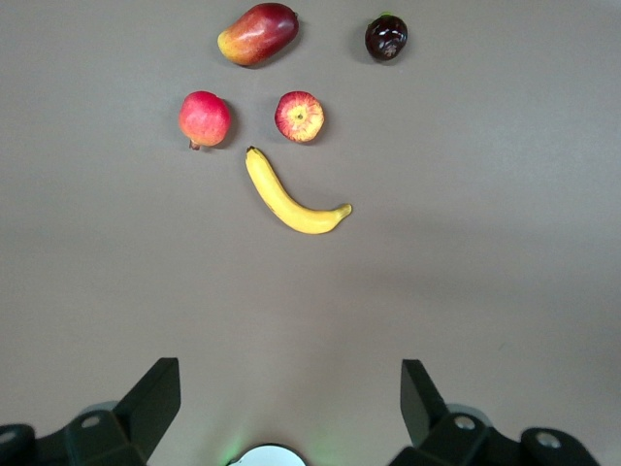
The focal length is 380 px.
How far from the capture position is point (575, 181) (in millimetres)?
608

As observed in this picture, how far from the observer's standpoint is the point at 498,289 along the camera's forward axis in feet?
2.131

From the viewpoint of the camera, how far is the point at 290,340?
2.244ft

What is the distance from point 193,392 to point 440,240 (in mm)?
536

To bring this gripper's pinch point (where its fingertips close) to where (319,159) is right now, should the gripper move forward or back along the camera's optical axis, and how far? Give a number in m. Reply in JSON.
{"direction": "forward", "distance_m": 0.454}

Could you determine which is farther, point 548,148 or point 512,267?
point 512,267

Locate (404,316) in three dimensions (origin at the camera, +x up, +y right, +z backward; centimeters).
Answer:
(-14.1, 16.0, -66.6)

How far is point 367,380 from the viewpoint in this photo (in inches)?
27.31

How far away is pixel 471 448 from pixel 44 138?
75.8 centimetres

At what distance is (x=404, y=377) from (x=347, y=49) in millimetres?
558

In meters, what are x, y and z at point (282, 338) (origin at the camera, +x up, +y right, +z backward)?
(-0.184, -0.056, -0.684)

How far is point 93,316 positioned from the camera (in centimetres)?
68.8

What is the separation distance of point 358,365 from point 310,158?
1.250ft

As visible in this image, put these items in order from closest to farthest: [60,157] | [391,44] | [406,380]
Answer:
[406,380], [391,44], [60,157]

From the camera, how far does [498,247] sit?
2.082 ft

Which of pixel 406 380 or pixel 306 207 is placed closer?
pixel 406 380

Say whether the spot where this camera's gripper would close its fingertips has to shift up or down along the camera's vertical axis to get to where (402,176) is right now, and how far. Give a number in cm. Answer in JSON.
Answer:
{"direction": "up", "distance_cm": 16.2}

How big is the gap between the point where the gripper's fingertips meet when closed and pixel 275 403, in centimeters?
60.6

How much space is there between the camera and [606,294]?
0.644 metres

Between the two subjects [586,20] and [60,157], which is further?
[60,157]

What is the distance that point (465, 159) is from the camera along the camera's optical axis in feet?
1.995

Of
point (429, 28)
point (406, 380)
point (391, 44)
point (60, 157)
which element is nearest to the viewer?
point (406, 380)

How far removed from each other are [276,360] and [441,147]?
1.548ft

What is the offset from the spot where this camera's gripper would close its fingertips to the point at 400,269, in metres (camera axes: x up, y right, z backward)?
(0.007, 0.160, -0.485)

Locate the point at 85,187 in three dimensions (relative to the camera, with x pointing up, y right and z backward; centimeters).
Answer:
(8.5, -39.1, -64.1)

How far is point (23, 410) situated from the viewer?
732 mm

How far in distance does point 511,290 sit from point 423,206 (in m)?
0.218
